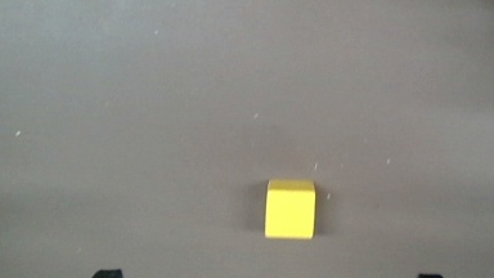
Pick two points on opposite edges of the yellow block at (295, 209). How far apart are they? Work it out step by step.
Actual span ≈ 5.1 cm
Edges: (266, 208), (316, 210)
Span in pixels = √((316 − 266)² + (210 − 208)²) = 50 px
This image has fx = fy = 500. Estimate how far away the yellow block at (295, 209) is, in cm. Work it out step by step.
Depth = focal length × actual span ÷ span in pixels = 500 × 5.1 ÷ 50 = 51.0 cm
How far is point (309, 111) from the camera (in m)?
0.56
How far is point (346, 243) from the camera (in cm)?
56.9
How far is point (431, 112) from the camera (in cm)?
55.7
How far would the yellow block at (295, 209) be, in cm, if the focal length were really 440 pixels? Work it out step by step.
Depth = focal length × actual span ÷ span in pixels = 440 × 5.1 ÷ 50 = 44.9 cm
